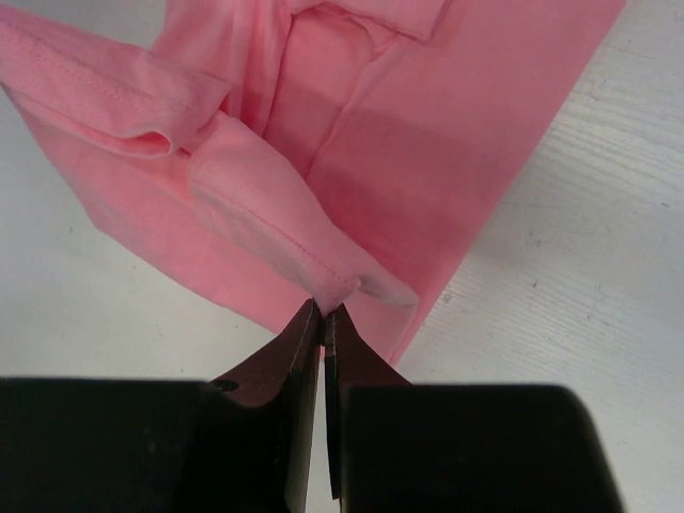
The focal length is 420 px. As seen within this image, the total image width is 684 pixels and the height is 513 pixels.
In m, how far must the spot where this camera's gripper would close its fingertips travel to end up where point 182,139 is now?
0.09

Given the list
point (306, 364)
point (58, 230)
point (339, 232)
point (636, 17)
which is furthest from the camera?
point (58, 230)

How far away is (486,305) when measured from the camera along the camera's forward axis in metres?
0.23

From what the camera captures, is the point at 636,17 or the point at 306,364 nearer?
the point at 306,364

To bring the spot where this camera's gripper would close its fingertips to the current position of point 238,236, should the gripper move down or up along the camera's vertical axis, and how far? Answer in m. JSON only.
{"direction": "up", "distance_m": 0.027}

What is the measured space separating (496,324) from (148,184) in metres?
0.20

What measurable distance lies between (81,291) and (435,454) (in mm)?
392

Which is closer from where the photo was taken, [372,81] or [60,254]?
[372,81]

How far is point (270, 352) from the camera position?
0.10 metres

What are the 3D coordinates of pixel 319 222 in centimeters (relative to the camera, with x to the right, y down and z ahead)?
(-0.8, -1.3, 14.0)

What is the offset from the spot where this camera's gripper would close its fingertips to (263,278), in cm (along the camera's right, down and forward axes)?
(-4.4, -0.7, 11.7)

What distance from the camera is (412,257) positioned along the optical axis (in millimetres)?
238

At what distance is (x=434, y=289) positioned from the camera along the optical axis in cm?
24.0

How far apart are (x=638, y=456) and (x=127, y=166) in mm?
304

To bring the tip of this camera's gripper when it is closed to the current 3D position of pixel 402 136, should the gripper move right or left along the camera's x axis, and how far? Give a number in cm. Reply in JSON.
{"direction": "right", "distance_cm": 3.8}

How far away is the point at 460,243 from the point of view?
228 millimetres

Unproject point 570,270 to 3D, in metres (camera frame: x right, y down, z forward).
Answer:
(0.118, 0.004, 0.216)

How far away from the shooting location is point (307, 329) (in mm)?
114

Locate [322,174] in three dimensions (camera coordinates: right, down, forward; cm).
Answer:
(-1.2, -5.1, 24.1)

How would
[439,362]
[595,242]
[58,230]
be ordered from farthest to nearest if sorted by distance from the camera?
[58,230] > [439,362] > [595,242]

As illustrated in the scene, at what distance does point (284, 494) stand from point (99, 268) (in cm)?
32.8

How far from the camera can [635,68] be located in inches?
7.25

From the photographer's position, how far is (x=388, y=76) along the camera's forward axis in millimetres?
212

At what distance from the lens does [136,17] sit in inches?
10.34

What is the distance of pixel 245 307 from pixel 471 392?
0.855 ft

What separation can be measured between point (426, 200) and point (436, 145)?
29mm

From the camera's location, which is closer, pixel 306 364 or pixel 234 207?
pixel 306 364
